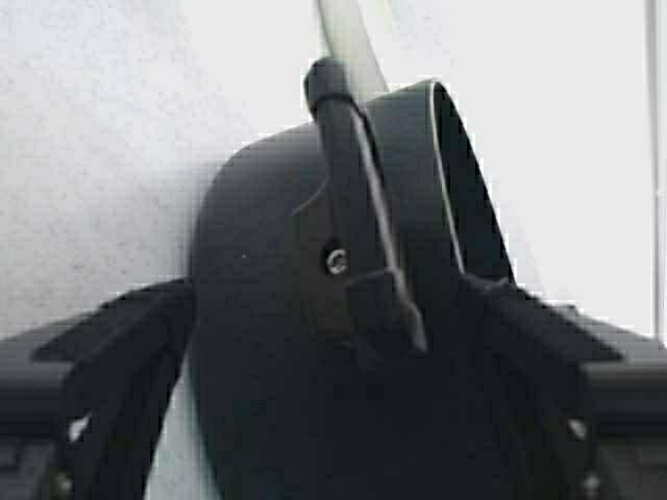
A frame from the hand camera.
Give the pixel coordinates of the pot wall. column 262, row 396
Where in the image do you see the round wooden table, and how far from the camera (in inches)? I can't spot any round wooden table.
